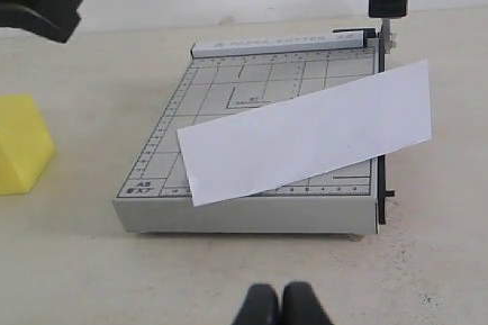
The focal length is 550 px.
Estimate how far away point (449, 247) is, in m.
0.349
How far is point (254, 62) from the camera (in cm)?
50.7
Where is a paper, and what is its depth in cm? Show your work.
Pixel: (258, 150)
Opposite edges: (185, 170), (430, 101)
Size in the image = √((430 − 185)² + (170 − 101)²) = 255 px
Actual size ≈ 18.1 cm
Depth = focal length × actual size ÷ size in the image = 550 × 18.1 ÷ 255 = 39.0 cm
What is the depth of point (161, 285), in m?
0.359
